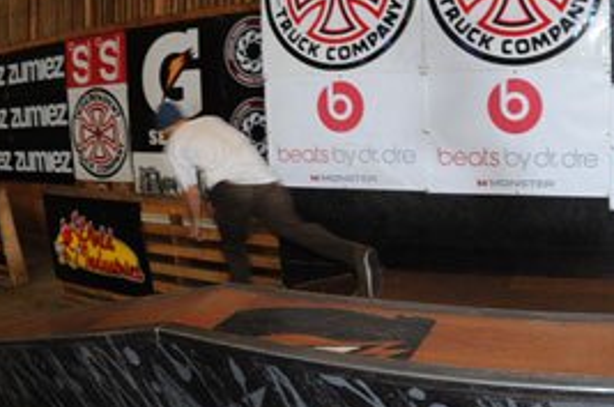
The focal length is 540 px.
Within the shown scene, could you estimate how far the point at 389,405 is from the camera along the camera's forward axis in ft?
6.33

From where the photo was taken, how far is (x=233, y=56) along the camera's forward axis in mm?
5726

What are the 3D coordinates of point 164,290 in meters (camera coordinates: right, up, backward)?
(-1.20, -0.78, -5.59)

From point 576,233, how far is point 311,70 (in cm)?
245

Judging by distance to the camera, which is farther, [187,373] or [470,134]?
[470,134]

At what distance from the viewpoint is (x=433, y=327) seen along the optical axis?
2356mm

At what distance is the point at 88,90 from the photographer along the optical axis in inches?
297

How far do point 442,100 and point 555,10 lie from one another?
105 centimetres

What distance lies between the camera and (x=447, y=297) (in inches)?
146

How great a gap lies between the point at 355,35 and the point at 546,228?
211cm

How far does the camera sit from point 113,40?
7.03 m

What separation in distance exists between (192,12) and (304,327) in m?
4.49

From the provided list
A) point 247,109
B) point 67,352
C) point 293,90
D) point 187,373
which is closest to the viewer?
point 187,373

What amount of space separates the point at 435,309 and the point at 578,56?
2206 millimetres

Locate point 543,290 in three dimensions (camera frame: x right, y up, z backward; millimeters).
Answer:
(1701, -633, -3624)

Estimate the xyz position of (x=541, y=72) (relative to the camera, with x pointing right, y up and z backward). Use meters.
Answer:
(1.69, 0.94, -3.55)

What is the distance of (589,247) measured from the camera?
3.64 metres

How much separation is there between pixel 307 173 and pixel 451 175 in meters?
1.22

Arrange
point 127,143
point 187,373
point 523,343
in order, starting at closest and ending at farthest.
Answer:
point 523,343
point 187,373
point 127,143

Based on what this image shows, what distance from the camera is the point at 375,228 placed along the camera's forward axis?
4.32 meters

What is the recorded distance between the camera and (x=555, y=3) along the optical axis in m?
3.47

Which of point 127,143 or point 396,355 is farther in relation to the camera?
point 127,143

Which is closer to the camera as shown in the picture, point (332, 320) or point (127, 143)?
point (332, 320)
